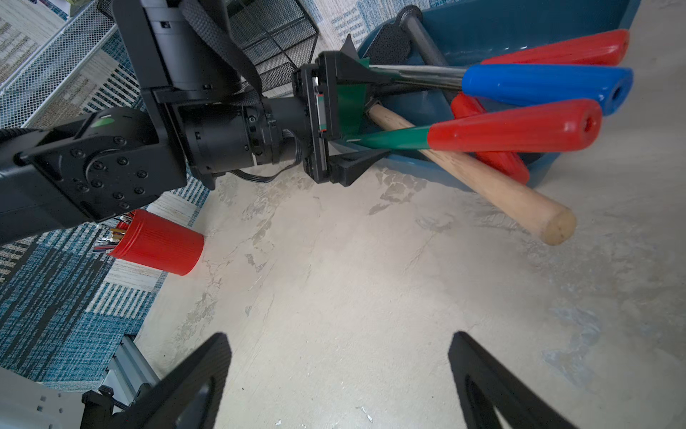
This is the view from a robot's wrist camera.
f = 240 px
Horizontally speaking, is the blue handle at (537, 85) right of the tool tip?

Yep.

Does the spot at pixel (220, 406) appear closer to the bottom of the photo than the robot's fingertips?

Yep.

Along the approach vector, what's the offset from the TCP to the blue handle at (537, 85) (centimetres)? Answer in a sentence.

To be level with the blue handle at (537, 85), the gripper must still advance 12.6 centimetres.

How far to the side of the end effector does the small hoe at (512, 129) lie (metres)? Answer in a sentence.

The arm's lateral step to align the jaws with the small hoe at (512, 129) is 0.105 metres right.

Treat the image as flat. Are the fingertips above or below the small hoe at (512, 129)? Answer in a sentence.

In the image, the fingertips are below the small hoe at (512, 129).

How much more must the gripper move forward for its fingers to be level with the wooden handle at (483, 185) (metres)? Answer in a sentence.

The axial distance from the jaws to the wooden handle at (483, 185) is 0.114 metres.

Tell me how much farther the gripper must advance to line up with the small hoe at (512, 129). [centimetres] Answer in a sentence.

Looking down the gripper's axis, the fingertips are behind the small hoe at (512, 129) by 9.1 centimetres.

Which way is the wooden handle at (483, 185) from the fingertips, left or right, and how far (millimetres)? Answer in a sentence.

The left/right displacement of the wooden handle at (483, 185) relative to the tool tip is 110 millimetres right.

